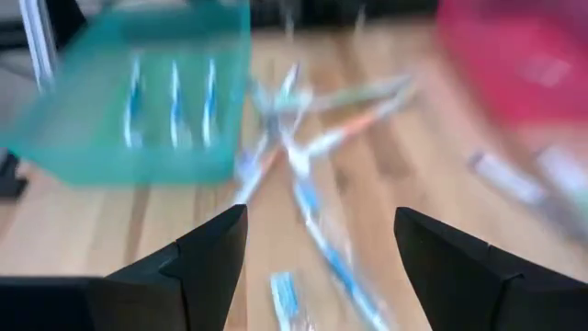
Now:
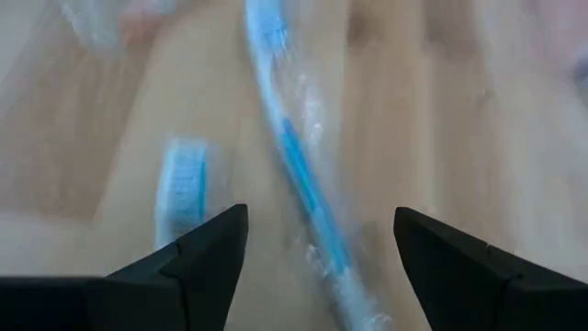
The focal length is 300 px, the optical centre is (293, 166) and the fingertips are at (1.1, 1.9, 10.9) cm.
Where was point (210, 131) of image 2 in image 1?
[286, 262]
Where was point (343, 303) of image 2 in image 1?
out of view
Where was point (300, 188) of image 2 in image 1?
[343, 276]
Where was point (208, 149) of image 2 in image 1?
[289, 272]
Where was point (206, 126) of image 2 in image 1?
[285, 259]
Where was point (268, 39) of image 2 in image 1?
[306, 201]
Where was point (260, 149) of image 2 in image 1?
[315, 262]
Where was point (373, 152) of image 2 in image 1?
[372, 244]
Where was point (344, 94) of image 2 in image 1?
[347, 218]
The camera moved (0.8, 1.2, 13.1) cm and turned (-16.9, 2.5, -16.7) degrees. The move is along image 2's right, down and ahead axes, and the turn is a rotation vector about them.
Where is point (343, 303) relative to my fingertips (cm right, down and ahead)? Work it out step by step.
Match in image 1: out of view, so can't triangulate
Depth by eye ≈ 10.8 cm
Right of the camera = (x - centre x) × depth / focal length = (343 - 293) × 10.8 / 300 = 1.8 cm
Down from the camera = (y - centre y) × depth / focal length = (303 - 166) × 10.8 / 300 = 4.9 cm
From the fingertips = (right, down, depth) - fingertips = (1.8, 4.9, 10.8) - (1.1, 1.9, 10.9) = (0.7, 3.0, -0.1) cm
Is that point where the fingertips would close? no
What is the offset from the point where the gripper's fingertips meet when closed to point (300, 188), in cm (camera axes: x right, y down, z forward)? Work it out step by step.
Match in image 1: (343, 276)
Lens distortion: small
With the camera's turn undone = (343, 276) rotated by (16.9, -2.5, 16.7) degrees = (308, 191)
Disparity in x = 308 - 300 = 8 px, too small to triangulate
Depth by eye ≈ 12.0 cm
Right of the camera = (x - centre x) × depth / focal length = (300 - 293) × 12.0 / 300 = 0.3 cm
Down from the camera = (y - centre y) × depth / focal length = (188 - 166) × 12.0 / 300 = 0.9 cm
From the fingertips = (right, down, depth) - fingertips = (0.3, 0.9, 12.0) - (1.1, 1.9, 10.9) = (-0.8, -1.0, 1.1) cm
Is that point where the fingertips would close? maybe
